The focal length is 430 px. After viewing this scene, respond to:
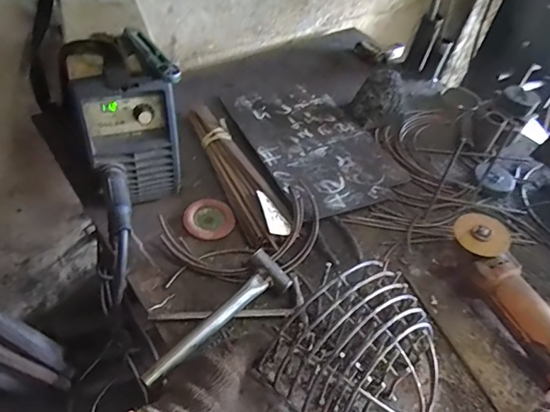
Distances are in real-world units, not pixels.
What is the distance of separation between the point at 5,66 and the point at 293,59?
63.5 cm

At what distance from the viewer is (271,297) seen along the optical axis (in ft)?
2.061

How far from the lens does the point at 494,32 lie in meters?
1.581

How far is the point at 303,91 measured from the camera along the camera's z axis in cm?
100.8

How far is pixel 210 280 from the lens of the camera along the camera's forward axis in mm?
632

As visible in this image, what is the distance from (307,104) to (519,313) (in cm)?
57.9

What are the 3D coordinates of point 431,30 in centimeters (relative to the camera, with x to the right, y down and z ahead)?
(37.1, -42.1, 103.7)

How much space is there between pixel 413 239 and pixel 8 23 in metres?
0.812

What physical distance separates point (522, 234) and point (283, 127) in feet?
1.597

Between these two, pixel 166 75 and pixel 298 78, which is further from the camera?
pixel 298 78

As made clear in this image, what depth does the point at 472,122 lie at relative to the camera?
37.86 inches

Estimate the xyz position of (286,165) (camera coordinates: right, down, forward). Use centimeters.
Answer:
(2.1, -7.7, 81.0)

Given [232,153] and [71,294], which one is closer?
[232,153]

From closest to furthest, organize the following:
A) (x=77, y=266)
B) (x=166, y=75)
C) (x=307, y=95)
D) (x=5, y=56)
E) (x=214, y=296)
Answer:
(x=166, y=75), (x=214, y=296), (x=5, y=56), (x=307, y=95), (x=77, y=266)

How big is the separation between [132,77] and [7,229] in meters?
0.672

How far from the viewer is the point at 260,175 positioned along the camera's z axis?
2.569ft

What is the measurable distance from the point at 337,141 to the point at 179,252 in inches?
16.35

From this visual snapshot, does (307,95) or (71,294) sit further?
(71,294)

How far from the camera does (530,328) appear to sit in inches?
23.46

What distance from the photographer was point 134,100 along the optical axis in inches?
23.32

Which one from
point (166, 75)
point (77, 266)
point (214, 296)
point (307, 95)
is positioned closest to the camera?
point (166, 75)

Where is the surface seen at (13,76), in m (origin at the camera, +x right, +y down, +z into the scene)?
(-0.517, -0.255, 0.822)

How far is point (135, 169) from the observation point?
0.630 m
